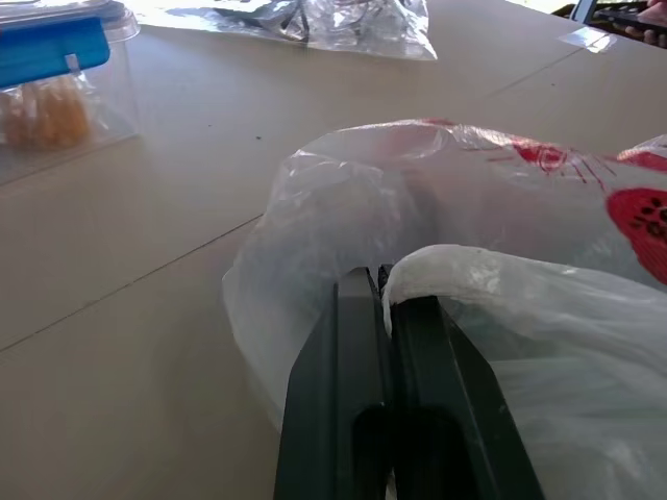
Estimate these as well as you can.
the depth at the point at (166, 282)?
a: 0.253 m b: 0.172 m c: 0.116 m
b
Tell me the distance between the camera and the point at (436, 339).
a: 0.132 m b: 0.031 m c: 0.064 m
c
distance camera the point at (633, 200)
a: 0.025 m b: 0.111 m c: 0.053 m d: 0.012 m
b
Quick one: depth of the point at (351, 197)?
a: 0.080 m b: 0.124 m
b
